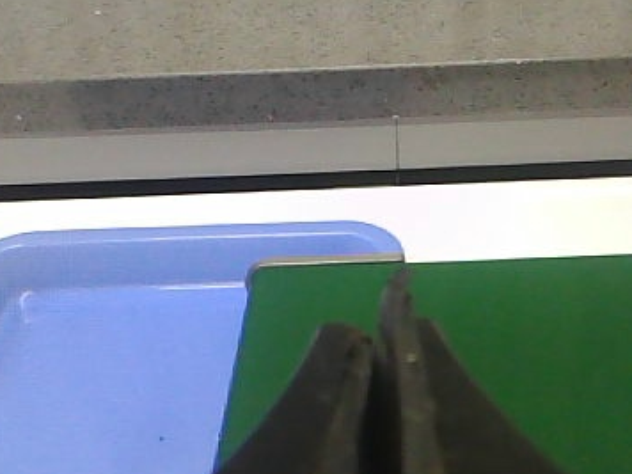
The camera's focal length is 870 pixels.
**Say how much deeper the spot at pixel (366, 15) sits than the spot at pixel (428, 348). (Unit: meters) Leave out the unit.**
0.515

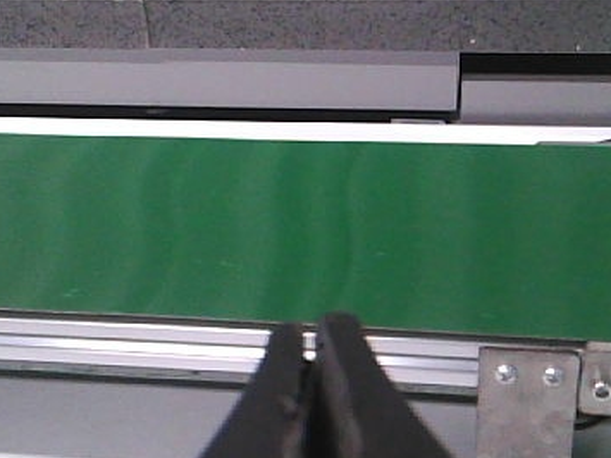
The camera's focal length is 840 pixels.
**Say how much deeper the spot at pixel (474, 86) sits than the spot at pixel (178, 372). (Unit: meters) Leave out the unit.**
0.267

